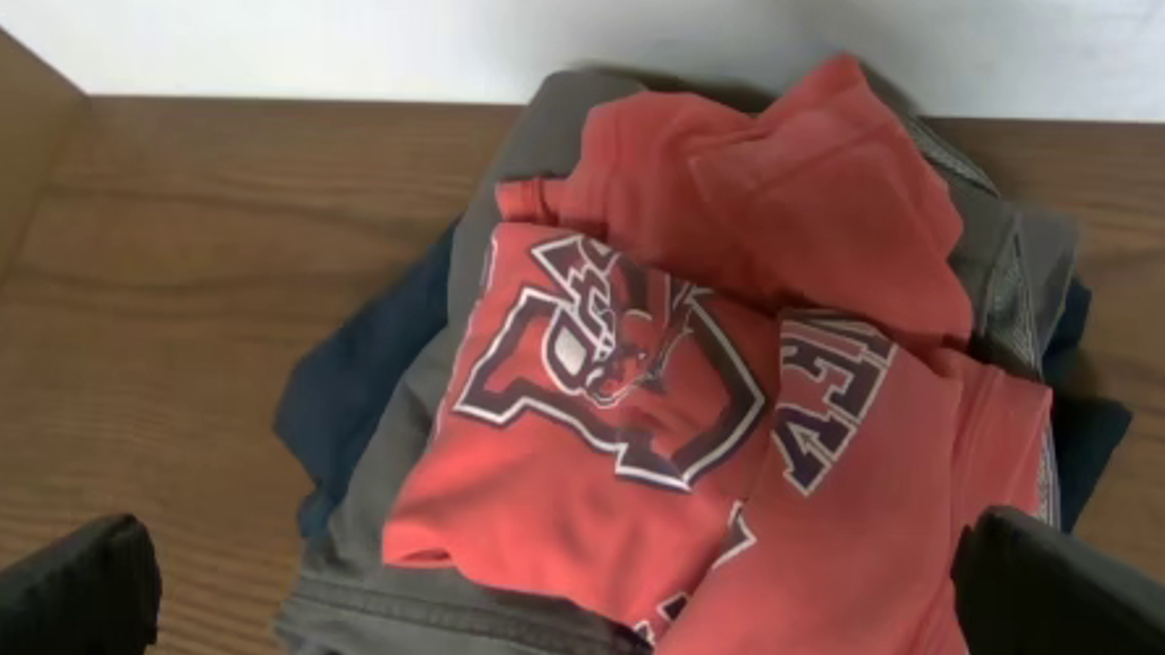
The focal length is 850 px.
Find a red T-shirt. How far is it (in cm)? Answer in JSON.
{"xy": [718, 459], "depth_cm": 26.3}
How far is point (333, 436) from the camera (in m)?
0.38
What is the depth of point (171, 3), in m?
0.49
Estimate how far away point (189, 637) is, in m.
0.44
